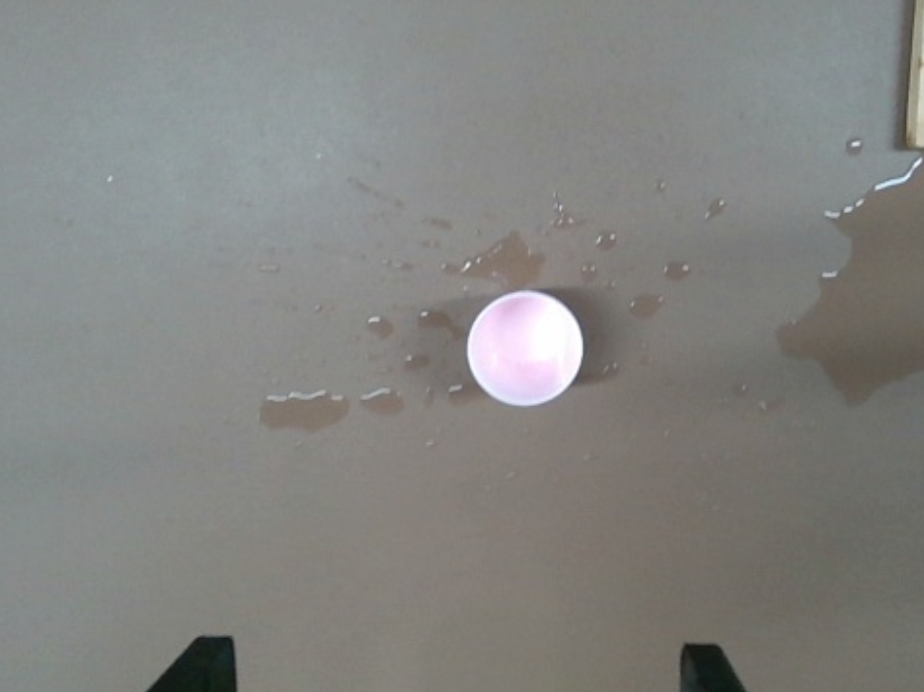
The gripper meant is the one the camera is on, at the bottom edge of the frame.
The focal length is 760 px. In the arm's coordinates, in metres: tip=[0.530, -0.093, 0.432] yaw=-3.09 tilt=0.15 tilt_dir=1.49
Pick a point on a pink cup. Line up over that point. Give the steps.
Pink cup: pixel (525, 344)
Where the gripper would land: (504, 346)
Gap right in the image ≈ 0.016 m
Gap up in the image ≈ 0.010 m
Image right, in the arm's axes = (cos(yaw), sin(yaw)) = (cos(-3.09), sin(-3.09)) = (-0.999, -0.052)
Image up, in the arm's axes = (-sin(yaw), cos(yaw)) = (0.052, -0.999)
Move = gap right × image right + gap up × image up = 0.016 × (-0.999, -0.052) + 0.010 × (0.052, -0.999) = (-0.015, -0.011) m
Goal = tip + move = (0.530, -0.093) + (-0.015, -0.011) = (0.515, -0.104) m
Distance to move = √((-0.015)² + (-0.011)²) = 0.019 m
Lined up already (within 0.02 m)? 0.019 < 0.02, so yes
